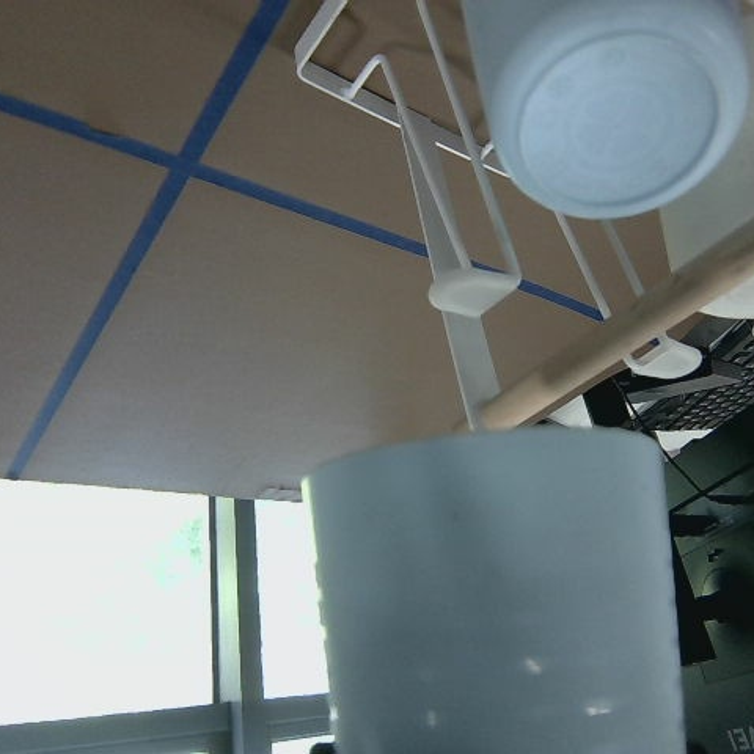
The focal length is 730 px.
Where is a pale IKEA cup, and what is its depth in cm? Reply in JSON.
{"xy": [490, 596], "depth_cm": 11.2}
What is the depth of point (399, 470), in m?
0.12
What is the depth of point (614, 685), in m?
0.11
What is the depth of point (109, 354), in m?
0.48
